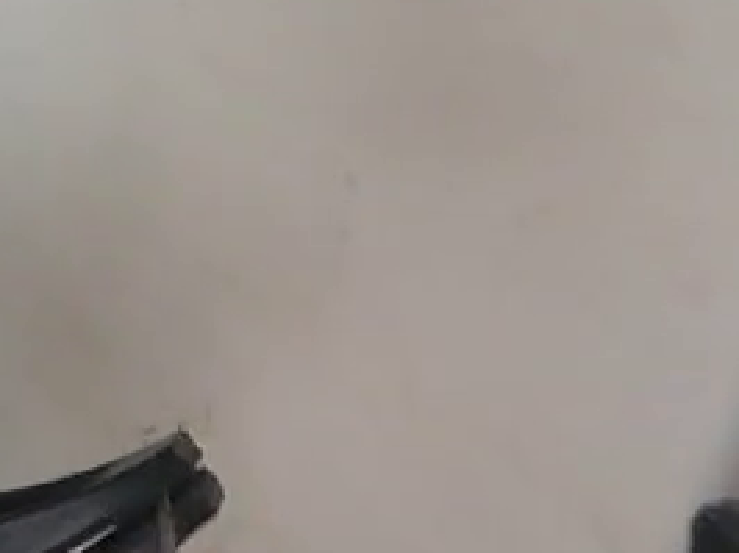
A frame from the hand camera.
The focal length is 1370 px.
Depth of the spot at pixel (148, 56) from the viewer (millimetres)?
That's 618 mm.

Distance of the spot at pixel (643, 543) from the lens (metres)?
Approximately 0.332 m.

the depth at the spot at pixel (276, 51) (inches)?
Maybe 20.5 in.

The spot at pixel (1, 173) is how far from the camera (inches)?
I'd estimate 29.7 in.

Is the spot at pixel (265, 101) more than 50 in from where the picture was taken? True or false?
False.

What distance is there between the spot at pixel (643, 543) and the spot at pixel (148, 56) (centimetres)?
I get 36.9 cm.

